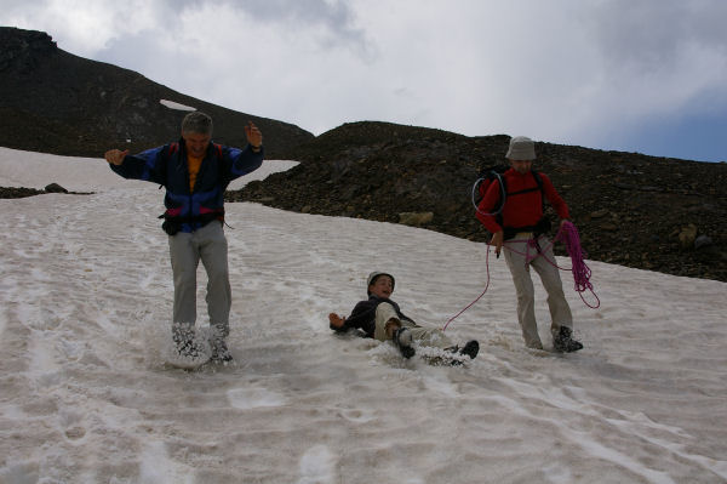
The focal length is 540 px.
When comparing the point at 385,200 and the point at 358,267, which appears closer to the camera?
the point at 358,267

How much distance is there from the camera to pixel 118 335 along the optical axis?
4.94m

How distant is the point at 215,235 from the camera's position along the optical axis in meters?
4.39

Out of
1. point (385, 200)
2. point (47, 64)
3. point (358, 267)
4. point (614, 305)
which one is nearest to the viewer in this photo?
point (614, 305)

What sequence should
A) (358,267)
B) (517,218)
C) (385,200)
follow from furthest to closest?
(385,200), (358,267), (517,218)

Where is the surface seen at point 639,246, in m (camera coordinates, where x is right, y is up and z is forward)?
(6.45, -0.11, 12.61)

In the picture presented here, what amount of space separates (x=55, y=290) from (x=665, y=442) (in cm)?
610

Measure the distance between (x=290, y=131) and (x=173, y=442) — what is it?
6352 centimetres

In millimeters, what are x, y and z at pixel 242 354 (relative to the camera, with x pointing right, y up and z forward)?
(-1088, -1017, 4859)

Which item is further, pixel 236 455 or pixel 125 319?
pixel 125 319

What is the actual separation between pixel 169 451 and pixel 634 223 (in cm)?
1358

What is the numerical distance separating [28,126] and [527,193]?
1695 inches

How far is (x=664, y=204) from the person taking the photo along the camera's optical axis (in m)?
14.6

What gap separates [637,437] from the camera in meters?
3.44

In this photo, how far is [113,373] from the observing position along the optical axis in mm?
3957

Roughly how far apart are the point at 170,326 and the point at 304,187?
1572 cm

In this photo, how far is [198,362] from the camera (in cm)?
425

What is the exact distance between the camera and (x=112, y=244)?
393 inches

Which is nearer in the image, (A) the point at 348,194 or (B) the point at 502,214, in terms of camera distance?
(B) the point at 502,214

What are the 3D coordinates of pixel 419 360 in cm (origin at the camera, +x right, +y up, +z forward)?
(47, -100, 453)

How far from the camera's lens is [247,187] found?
21.5m

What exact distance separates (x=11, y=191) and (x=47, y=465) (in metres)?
19.3

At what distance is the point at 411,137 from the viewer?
23.4 m
